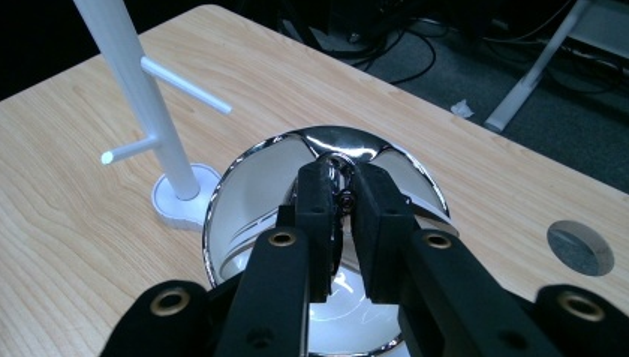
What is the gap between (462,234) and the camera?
27.1cm

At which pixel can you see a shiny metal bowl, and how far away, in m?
(244, 207), 0.187 m

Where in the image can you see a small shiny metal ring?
[337, 161]

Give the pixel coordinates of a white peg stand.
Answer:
(135, 89)

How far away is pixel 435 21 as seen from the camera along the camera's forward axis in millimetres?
1699

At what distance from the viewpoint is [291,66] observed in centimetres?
40.4

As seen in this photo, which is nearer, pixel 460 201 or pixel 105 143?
pixel 460 201

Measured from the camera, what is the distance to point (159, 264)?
0.251 m

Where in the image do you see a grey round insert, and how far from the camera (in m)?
(580, 248), 0.275 m

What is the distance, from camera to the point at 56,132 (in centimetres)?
33.0

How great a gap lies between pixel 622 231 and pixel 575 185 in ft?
0.167

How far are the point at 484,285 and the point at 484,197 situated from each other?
0.266m

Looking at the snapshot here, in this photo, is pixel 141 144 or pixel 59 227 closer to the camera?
pixel 141 144

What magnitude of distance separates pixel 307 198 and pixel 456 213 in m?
0.234

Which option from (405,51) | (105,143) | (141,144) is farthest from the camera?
(405,51)

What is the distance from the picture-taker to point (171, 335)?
5.1cm

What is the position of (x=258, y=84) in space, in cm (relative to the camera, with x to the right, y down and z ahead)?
(-6.6, -11.0, 38.1)

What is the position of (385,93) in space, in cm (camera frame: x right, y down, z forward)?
(8.3, -9.8, 37.8)

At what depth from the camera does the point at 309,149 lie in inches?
6.82

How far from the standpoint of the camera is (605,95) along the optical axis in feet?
4.594

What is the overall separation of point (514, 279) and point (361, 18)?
1.427 meters
